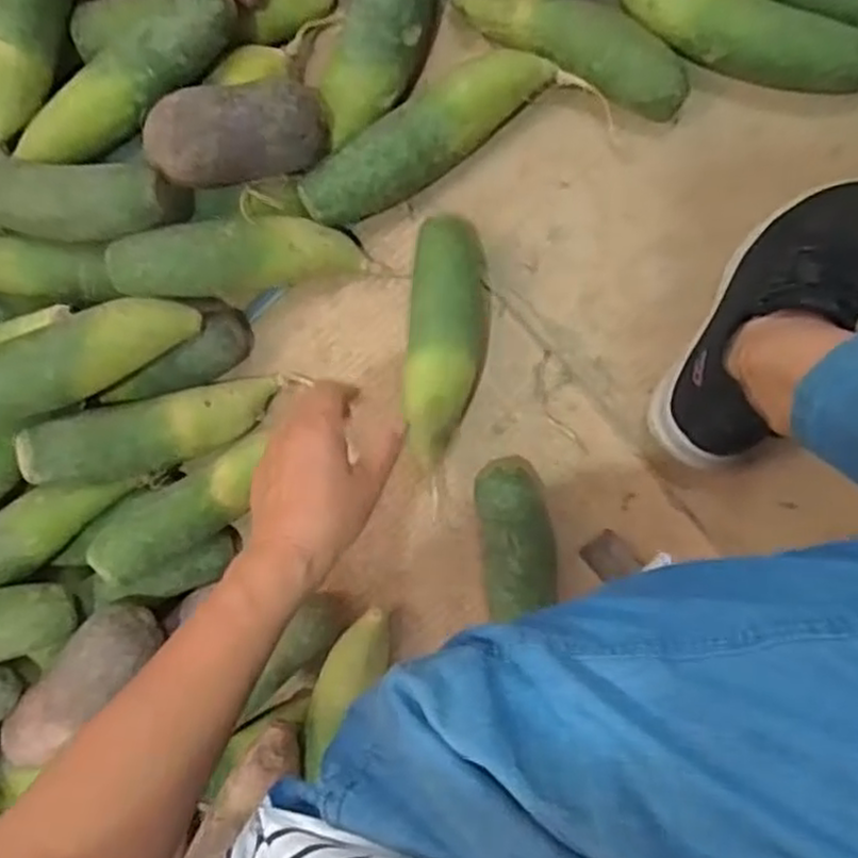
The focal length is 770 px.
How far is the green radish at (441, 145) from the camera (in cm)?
60.2
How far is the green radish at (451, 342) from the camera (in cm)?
61.0
